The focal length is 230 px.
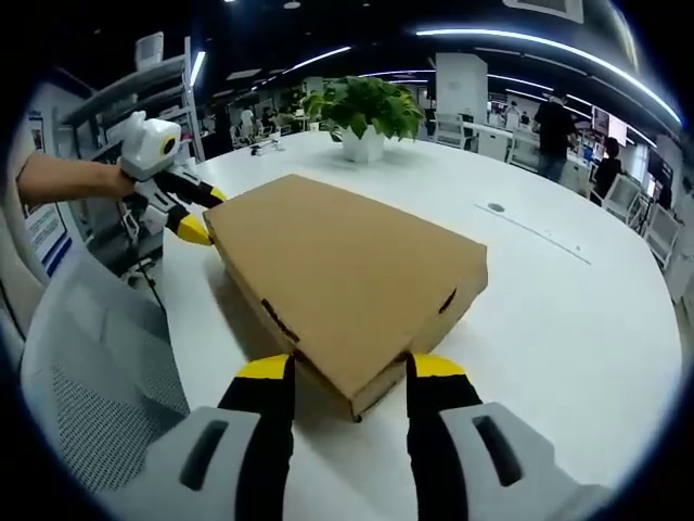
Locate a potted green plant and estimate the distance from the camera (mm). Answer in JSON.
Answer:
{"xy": [362, 109], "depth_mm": 556}

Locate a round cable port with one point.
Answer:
(496, 206)

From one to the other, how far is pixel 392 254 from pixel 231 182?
2.361ft

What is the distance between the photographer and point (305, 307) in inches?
4.89

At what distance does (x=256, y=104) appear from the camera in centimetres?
492.4

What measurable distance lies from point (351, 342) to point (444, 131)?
139.32 inches

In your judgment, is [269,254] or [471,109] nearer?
[269,254]

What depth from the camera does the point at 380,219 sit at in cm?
19.4

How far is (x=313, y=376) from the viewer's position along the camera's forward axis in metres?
0.11

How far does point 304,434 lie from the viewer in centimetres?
13.8

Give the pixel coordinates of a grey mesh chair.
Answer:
[87, 358]

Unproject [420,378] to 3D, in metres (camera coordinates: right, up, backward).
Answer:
(0.030, -0.050, -0.082)

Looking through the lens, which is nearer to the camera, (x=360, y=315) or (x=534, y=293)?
(x=360, y=315)

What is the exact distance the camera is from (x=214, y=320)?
0.23 meters

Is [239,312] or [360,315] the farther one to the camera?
[239,312]

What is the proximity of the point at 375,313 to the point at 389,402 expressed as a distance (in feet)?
0.33

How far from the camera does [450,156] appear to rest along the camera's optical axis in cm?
77.7

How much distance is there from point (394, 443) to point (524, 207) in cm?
55.0

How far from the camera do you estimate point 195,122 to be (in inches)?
56.47

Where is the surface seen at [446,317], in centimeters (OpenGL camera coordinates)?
(6.1, -3.8, -12.9)
